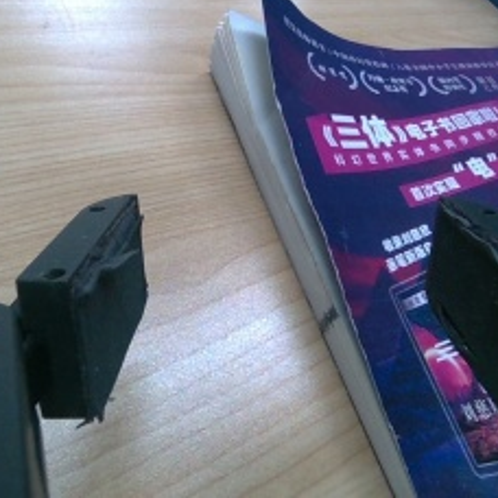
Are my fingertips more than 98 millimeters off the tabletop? no
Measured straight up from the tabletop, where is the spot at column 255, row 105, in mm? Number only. 22
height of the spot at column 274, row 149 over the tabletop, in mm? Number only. 19
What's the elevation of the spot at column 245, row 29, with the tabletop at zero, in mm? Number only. 30
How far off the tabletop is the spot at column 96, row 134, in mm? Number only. 0
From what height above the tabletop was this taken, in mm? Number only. 134
